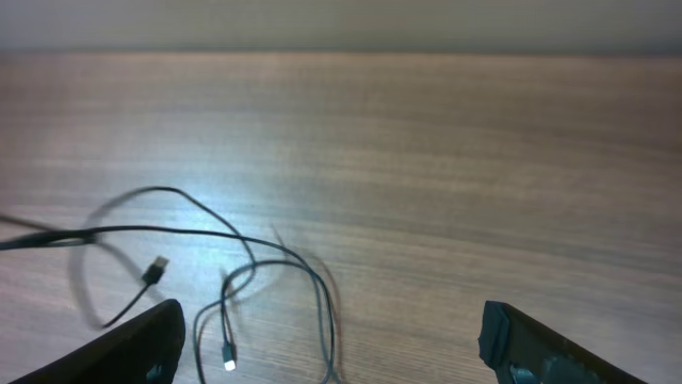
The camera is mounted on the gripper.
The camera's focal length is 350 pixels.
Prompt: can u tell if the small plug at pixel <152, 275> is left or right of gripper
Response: Left

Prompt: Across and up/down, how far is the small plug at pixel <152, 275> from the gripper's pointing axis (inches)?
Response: Left by 8.7 in; down by 7.4 in

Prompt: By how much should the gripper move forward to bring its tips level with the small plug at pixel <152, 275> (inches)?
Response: 10.0 in

